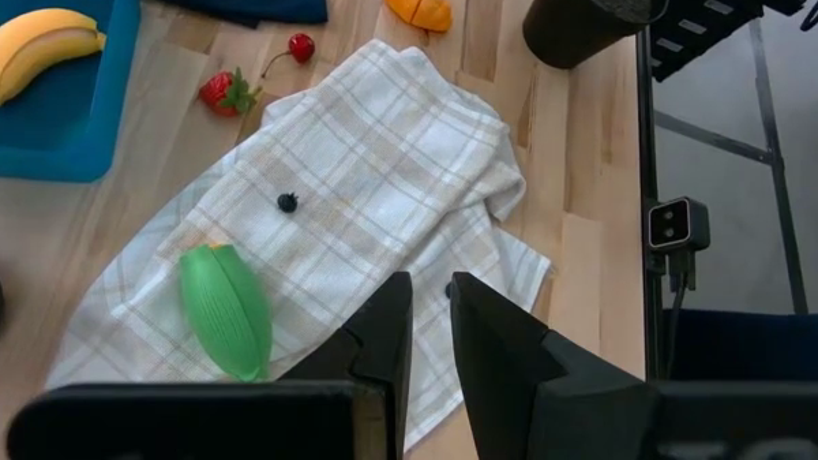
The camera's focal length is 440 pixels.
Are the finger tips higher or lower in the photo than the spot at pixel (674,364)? Higher
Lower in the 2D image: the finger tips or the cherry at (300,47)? The finger tips
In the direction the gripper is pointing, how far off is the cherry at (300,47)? About 12.5 inches
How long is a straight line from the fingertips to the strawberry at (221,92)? About 11.9 inches
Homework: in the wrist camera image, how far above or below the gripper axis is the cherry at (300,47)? Up by 2.5 inches
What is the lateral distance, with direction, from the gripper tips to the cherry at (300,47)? Left by 3.8 inches
